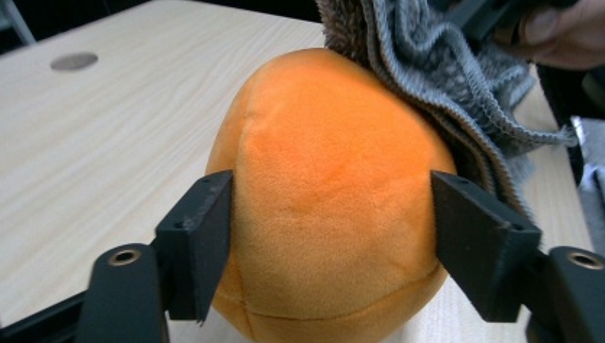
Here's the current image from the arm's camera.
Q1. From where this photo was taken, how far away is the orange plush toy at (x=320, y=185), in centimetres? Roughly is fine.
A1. 8 centimetres

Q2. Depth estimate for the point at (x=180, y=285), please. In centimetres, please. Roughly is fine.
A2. 7 centimetres

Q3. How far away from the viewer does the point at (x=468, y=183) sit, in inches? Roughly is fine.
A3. 3 inches

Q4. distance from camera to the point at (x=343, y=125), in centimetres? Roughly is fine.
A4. 9 centimetres

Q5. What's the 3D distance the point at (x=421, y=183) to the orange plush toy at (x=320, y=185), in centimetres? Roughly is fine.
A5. 3 centimetres

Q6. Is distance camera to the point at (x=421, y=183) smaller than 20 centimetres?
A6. yes

